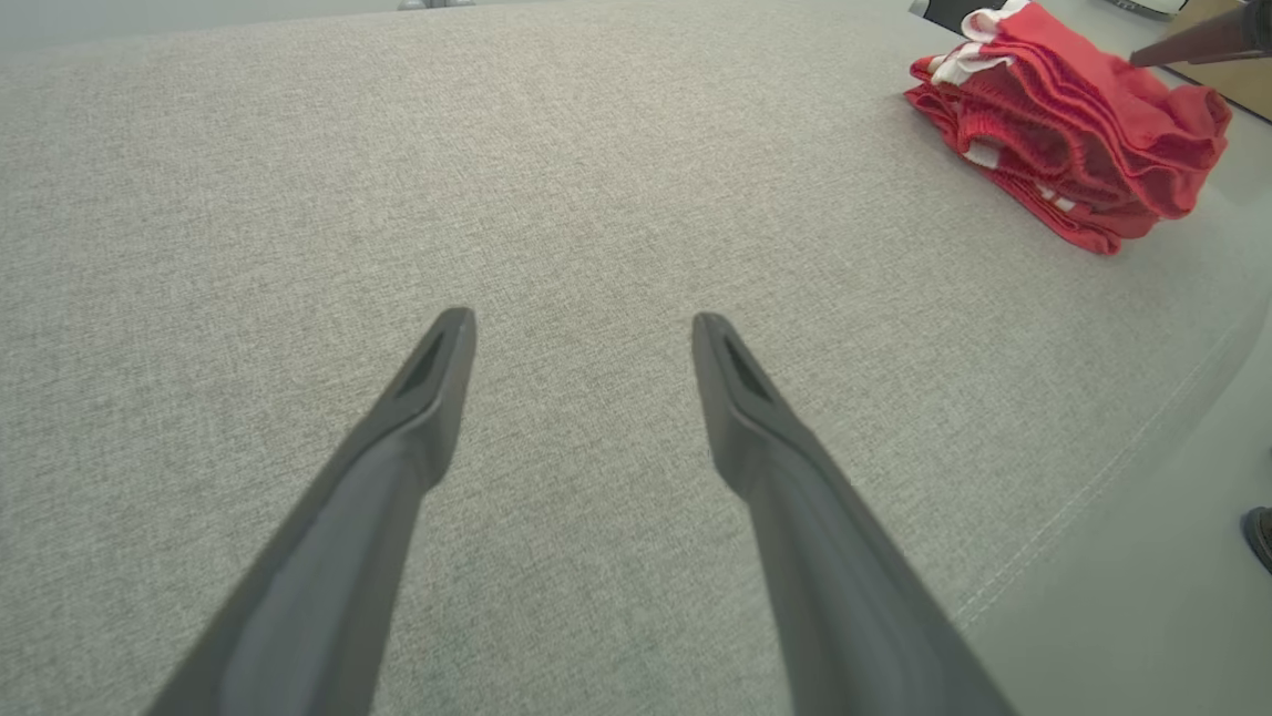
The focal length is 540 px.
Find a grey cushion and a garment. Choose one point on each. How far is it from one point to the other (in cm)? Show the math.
Grey cushion: pixel (185, 215), depth ~ 21.6 cm
Garment: pixel (1101, 143), depth ~ 27.6 cm
Difference in the image plane ~ 44.0 cm
Depth difference = 27.6 - 21.6 = 6.0 cm
Distance = sqrt(difference in the image plane**2 + depth difference**2) = sqrt(44.0**2 + 6.0**2) = 44.4 cm
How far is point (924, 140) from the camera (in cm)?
34.5
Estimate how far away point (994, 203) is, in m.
0.314
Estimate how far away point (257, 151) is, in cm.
24.8
